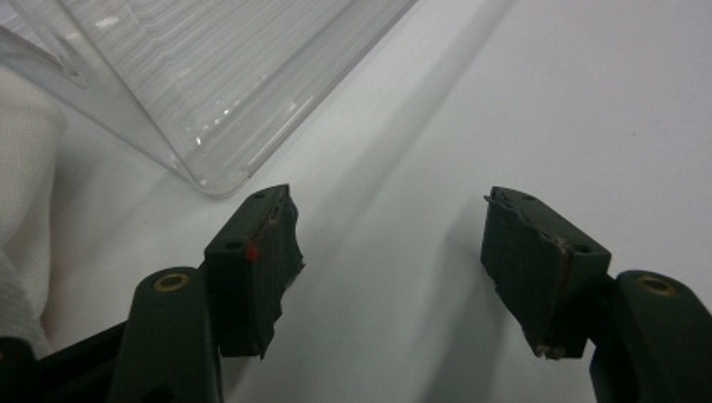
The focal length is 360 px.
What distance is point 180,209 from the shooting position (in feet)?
0.405

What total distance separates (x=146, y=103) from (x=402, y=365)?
13.8cm

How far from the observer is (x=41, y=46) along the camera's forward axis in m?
0.171

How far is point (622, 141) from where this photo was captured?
0.125 m

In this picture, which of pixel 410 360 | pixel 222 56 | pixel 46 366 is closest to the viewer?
pixel 46 366

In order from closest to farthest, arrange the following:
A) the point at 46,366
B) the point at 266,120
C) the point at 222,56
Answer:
the point at 46,366
the point at 266,120
the point at 222,56

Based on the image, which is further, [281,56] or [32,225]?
[281,56]

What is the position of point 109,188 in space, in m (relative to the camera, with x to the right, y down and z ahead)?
(-0.089, -0.004, 0.131)

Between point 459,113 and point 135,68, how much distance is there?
140 mm

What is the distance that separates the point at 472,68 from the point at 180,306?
0.137 m

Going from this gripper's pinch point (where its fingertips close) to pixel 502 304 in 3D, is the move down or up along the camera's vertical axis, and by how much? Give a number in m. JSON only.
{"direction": "down", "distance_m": 0.022}

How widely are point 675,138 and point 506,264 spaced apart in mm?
95

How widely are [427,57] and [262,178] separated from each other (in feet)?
0.280

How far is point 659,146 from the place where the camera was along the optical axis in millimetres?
123

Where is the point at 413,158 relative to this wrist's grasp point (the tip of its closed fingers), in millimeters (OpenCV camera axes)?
(10, -21, 14)

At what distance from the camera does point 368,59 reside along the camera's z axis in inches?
6.04

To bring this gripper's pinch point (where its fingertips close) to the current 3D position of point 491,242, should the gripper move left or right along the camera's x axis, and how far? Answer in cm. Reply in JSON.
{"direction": "right", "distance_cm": 2.5}

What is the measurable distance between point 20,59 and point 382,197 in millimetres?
181

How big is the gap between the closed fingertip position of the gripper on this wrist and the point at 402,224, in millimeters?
5

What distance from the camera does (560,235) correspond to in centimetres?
6.9

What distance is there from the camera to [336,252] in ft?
0.363

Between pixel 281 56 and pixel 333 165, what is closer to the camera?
pixel 333 165

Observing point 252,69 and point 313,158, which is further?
point 252,69

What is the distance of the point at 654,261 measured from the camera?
104mm

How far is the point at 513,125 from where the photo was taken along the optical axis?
13.1cm

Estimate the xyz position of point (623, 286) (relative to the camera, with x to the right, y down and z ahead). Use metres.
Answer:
(0.046, 0.015, 0.062)

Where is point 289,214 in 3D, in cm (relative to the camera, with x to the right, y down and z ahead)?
(-1.6, 0.3, 8.8)
